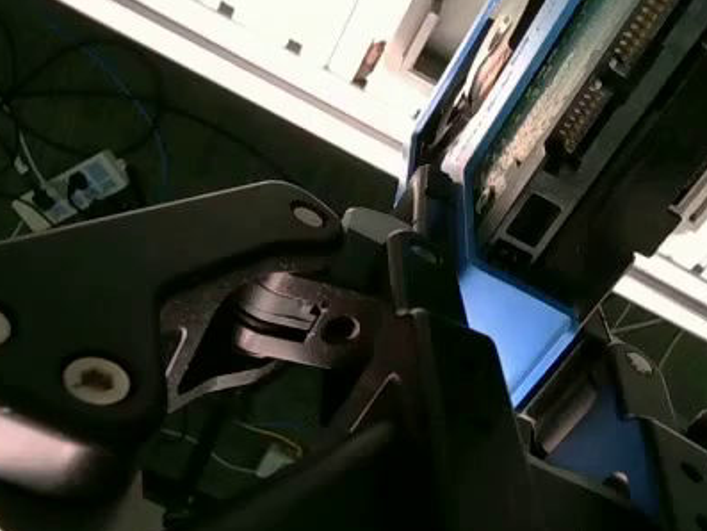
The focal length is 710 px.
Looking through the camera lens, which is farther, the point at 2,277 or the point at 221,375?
the point at 221,375

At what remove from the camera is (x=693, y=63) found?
0.11 meters

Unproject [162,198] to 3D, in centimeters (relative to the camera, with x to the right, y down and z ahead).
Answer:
(-36.1, -12.6, 139.9)

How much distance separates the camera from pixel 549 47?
147mm

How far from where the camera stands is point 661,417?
0.11 metres

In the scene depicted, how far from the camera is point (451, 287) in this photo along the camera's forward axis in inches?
4.39

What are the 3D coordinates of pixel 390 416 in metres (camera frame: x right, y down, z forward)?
(0.005, 0.019, 0.089)

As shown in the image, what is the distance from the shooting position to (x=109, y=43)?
1.27 meters

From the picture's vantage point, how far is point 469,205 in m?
0.15

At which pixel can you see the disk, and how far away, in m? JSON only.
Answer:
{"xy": [590, 32], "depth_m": 0.129}

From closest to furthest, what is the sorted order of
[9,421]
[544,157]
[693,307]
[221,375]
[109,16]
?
[9,421]
[221,375]
[544,157]
[109,16]
[693,307]

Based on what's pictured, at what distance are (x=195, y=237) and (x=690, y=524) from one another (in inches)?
2.89

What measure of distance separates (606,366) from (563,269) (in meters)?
0.02

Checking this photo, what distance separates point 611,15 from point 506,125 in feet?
0.13

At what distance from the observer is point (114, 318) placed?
7.9 cm

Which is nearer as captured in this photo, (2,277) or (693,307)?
(2,277)

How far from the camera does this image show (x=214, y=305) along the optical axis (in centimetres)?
9.8

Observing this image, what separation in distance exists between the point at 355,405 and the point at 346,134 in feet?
1.08
